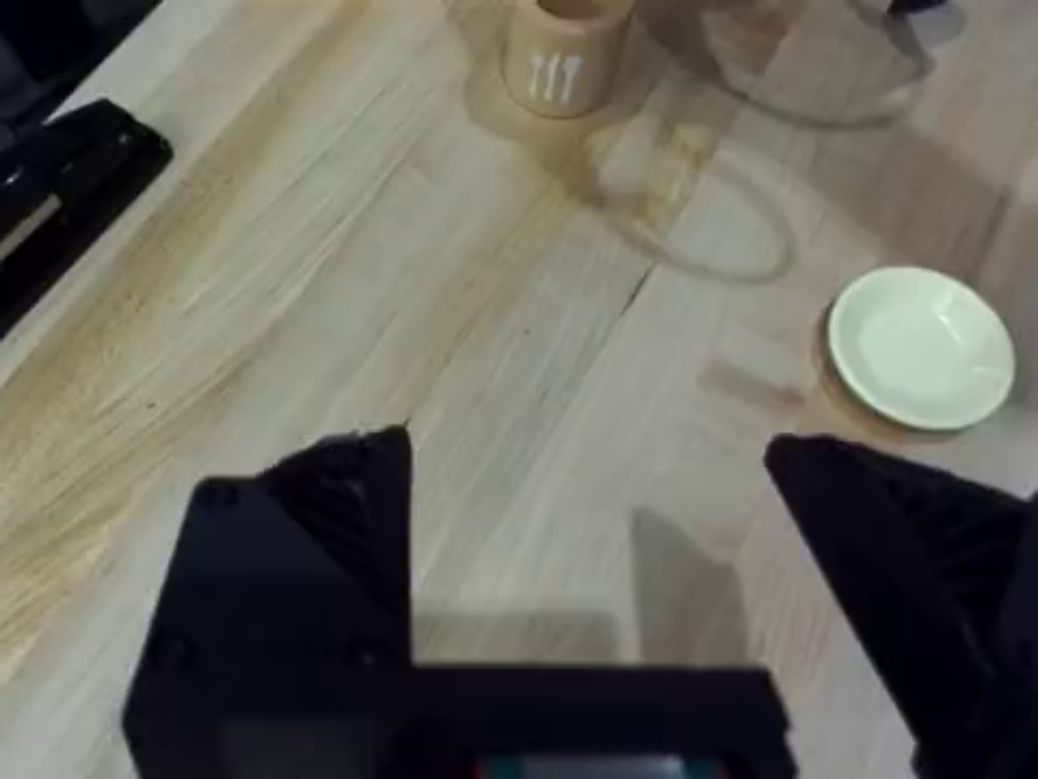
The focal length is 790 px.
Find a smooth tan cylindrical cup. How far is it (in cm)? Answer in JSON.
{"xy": [565, 33], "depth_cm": 36.9}
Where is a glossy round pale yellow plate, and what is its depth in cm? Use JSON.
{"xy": [922, 349], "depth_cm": 36.0}
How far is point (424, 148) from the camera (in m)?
0.413
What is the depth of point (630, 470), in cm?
34.5
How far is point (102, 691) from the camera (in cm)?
31.5
